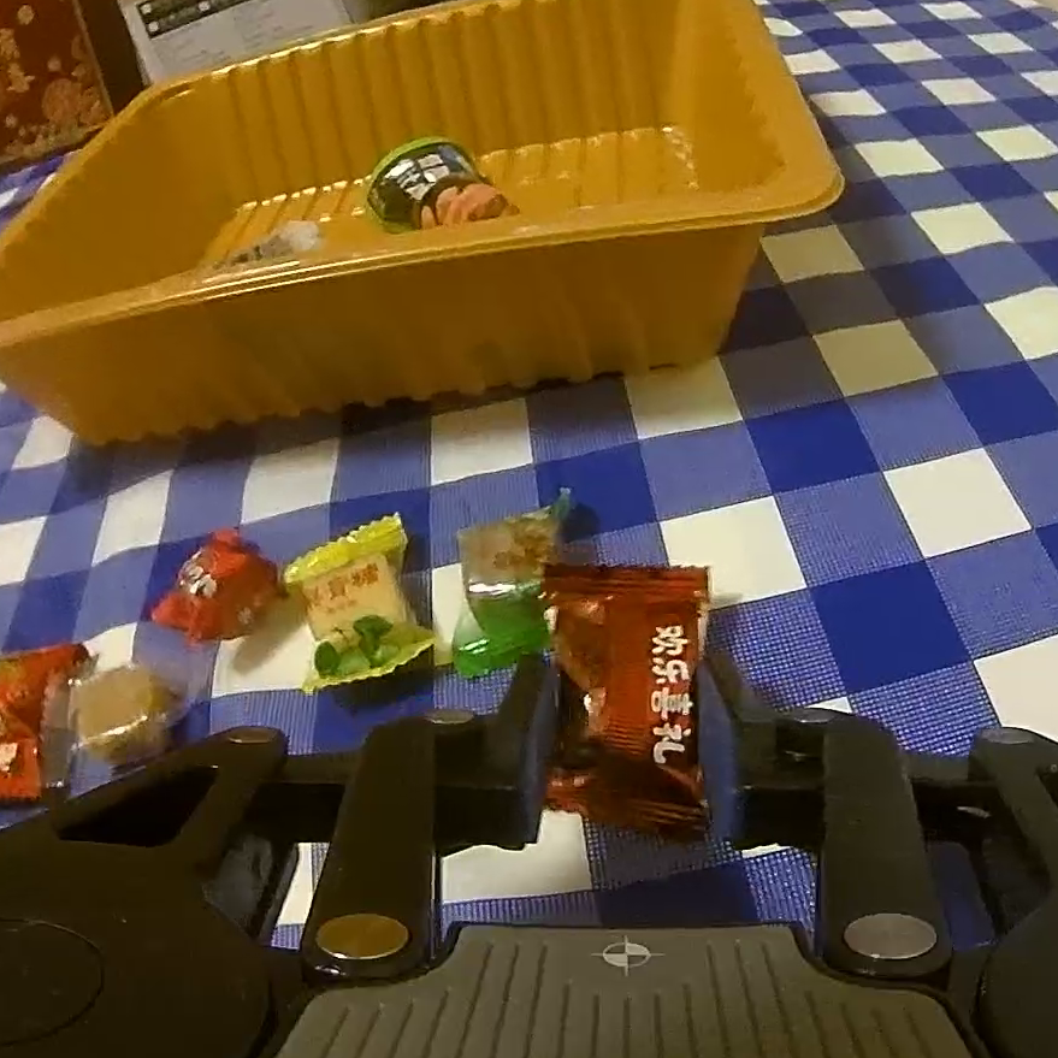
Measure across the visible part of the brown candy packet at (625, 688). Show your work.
Real span ≈ 4.5 cm
Edges: (625, 567), (625, 826)
Span in the image = 826 − 567 = 259 px
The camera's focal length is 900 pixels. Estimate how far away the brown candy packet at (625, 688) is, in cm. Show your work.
Distance from the camera = focal length × real span / span in the image = 900 × 4.5 / 259 = 15.6 cm
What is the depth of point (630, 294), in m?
0.217
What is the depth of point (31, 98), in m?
0.467
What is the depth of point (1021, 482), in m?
0.201
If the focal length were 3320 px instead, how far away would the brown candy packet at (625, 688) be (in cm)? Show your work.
Distance from the camera = focal length × real span / span in the image = 3320 × 4.5 / 259 = 57.7 cm
